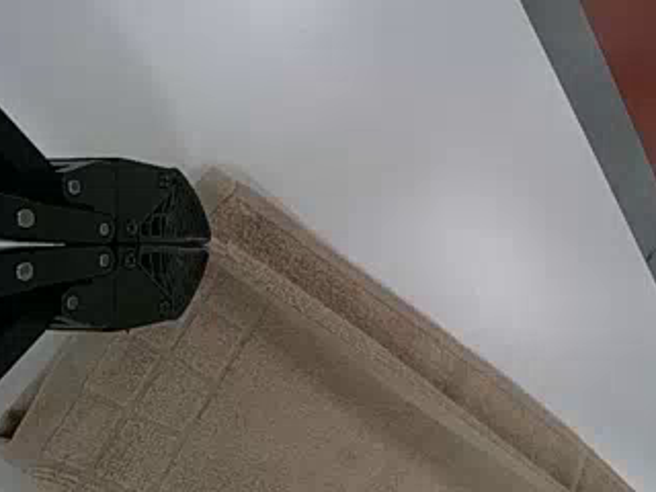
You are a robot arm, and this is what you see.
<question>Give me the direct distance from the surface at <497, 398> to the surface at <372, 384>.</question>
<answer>12 centimeters</answer>
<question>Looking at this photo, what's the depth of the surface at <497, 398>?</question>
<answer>34 centimeters</answer>
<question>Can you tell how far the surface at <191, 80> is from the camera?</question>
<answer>24 centimeters</answer>
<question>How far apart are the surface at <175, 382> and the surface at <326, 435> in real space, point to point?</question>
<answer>10 centimeters</answer>
